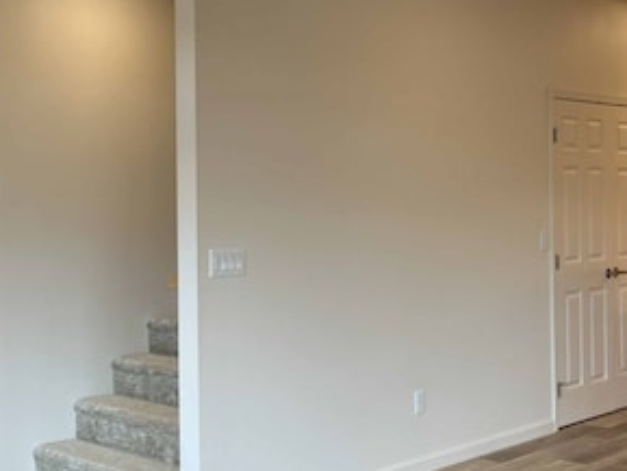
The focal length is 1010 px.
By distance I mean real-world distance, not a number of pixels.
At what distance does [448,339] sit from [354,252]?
92cm

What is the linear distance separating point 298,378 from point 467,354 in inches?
54.4

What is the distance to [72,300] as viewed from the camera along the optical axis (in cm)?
503

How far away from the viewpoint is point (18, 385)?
188 inches

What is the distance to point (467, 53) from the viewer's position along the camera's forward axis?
5.63 metres

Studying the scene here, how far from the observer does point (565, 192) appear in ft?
21.1

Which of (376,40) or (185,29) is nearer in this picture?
(185,29)

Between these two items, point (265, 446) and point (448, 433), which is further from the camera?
point (448, 433)

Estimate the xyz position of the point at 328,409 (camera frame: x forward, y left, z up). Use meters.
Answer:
(4.77, -0.06, -0.80)

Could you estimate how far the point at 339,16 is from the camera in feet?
15.8

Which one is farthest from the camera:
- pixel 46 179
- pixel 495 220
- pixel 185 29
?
pixel 495 220

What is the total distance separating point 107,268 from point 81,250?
0.64ft

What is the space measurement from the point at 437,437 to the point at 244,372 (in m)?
1.53

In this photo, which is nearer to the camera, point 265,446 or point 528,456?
point 265,446

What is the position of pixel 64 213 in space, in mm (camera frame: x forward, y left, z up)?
(4959, 1246, 107)

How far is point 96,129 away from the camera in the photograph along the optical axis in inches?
201

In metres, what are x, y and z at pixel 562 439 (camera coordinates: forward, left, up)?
(6.16, -1.43, -1.18)

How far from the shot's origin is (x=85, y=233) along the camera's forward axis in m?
5.07

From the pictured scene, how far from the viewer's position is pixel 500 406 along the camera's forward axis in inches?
233

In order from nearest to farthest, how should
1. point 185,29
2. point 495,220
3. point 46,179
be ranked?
1. point 185,29
2. point 46,179
3. point 495,220

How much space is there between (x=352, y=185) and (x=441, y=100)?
2.87 ft

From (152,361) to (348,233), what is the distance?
1177mm

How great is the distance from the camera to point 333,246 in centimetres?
479
